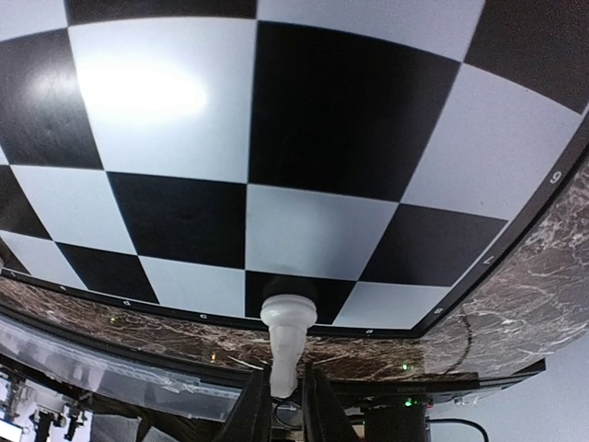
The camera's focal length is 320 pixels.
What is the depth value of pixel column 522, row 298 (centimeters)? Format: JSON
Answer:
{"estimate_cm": 12.8}
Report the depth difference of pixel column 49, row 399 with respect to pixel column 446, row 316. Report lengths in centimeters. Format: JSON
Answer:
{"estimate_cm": 58.6}
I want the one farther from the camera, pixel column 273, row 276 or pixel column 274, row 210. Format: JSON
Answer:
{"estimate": "pixel column 273, row 276"}
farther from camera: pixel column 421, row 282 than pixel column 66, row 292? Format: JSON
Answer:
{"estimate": false}
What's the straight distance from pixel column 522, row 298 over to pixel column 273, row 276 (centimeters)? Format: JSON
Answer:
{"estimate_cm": 13.4}
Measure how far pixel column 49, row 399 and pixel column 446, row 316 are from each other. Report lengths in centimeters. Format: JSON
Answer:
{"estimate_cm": 112.7}
